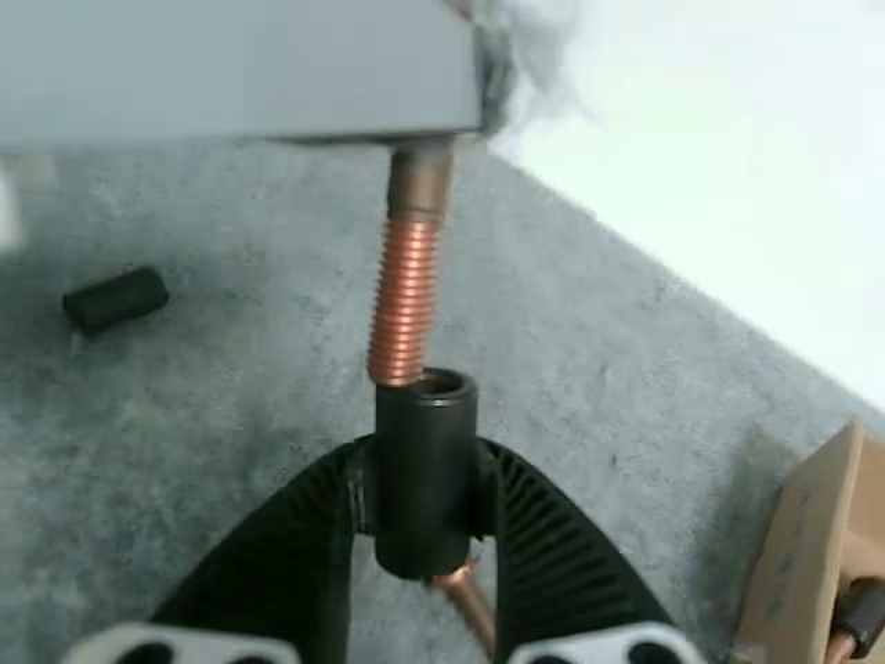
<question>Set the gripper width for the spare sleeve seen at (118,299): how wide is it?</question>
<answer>1.8 cm</answer>
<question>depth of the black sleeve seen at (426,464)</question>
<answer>11.2 cm</answer>
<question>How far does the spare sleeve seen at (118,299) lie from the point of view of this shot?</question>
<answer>23.7 cm</answer>
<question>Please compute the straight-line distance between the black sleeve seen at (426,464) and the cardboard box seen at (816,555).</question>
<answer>18.6 cm</answer>
